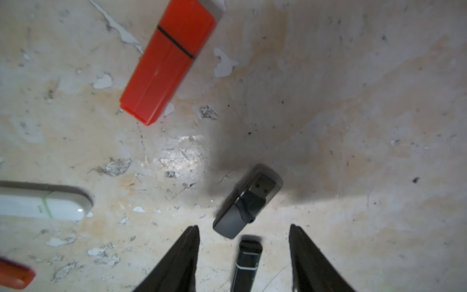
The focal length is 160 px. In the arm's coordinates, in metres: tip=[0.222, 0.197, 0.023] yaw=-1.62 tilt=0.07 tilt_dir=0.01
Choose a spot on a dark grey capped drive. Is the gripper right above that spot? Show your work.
Dark grey capped drive: pixel (246, 202)
Going straight down, the gripper lands at: (237, 219)
Gap right in the image ~ 0.005 m
Gap up in the image ~ 0.013 m
Image right, in the arm's axes = (cos(yaw), sin(yaw)) = (cos(-1.62), sin(-1.62)) = (-0.049, -0.999)
Image up, in the arm's axes = (-sin(yaw), cos(yaw)) = (0.999, -0.049)
Move = gap right * image right + gap up * image up = 0.005 * (-0.049, -0.999) + 0.013 * (0.999, -0.049) = (0.013, -0.006) m
Goal = tip + move = (0.222, 0.197) + (0.013, -0.006) = (0.235, 0.191) m
Distance to move = sqrt(0.013**2 + (-0.006)**2) = 0.014 m
Lined up (within 0.02 m)? 0.014 < 0.02, so yes
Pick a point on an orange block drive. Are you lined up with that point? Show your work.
Orange block drive: pixel (168, 61)
Going straight down, the gripper lands at: (237, 219)
Gap right in the image ~ -0.029 m
Gap up in the image ~ 0.087 m
Image right, in the arm's axes = (cos(yaw), sin(yaw)) = (cos(-1.62), sin(-1.62)) = (-0.049, -0.999)
Image up, in the arm's axes = (-sin(yaw), cos(yaw)) = (0.999, -0.049)
Move = gap right * image right + gap up * image up = -0.029 * (-0.049, -0.999) + 0.087 * (0.999, -0.049) = (0.088, 0.025) m
Goal = tip + move = (0.222, 0.197) + (0.088, 0.025) = (0.310, 0.222) m
Distance to move = sqrt(0.088**2 + 0.025**2) = 0.091 m
Lined up (within 0.02 m)? 0.091 >= 0.02, so no
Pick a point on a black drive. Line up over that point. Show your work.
Black drive: pixel (246, 263)
Going straight down, the gripper lands at: (237, 219)
Gap right in the image ~ 0.006 m
Gap up in the image ~ -0.040 m
Image right, in the arm's axes = (cos(yaw), sin(yaw)) = (cos(-1.62), sin(-1.62)) = (-0.049, -0.999)
Image up, in the arm's axes = (-sin(yaw), cos(yaw)) = (0.999, -0.049)
Move = gap right * image right + gap up * image up = 0.006 * (-0.049, -0.999) + (-0.040) * (0.999, -0.049) = (-0.040, -0.004) m
Goal = tip + move = (0.222, 0.197) + (-0.040, -0.004) = (0.182, 0.193) m
Distance to move = sqrt((-0.040)**2 + (-0.004)**2) = 0.040 m
Lined up already (within 0.02 m)? 0.040 >= 0.02, so no
